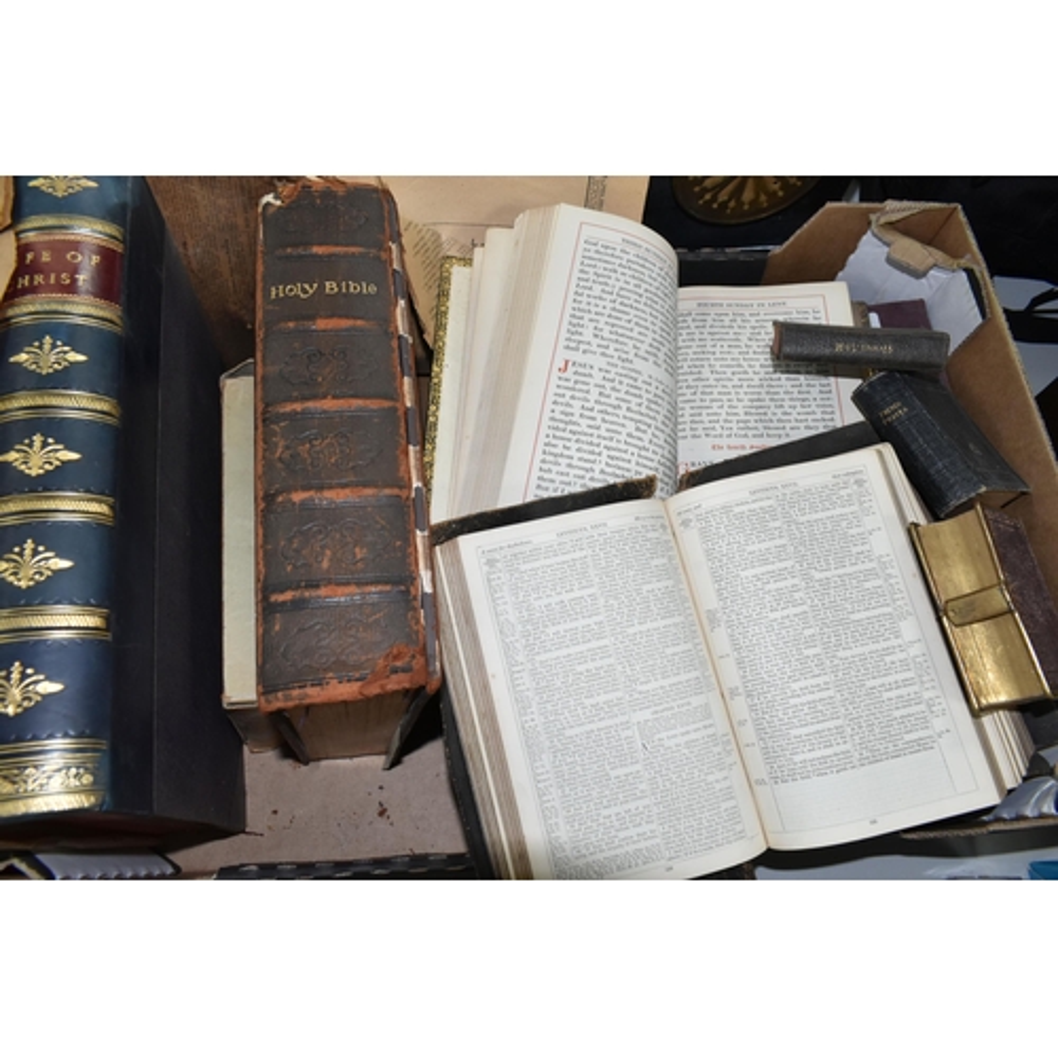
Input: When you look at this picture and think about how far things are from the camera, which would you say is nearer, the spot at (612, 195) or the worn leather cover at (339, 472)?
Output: worn leather cover at (339, 472)
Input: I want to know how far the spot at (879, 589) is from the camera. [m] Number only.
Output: 0.705
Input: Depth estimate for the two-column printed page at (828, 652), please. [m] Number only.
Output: 0.696
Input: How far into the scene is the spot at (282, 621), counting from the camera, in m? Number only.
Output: 0.650
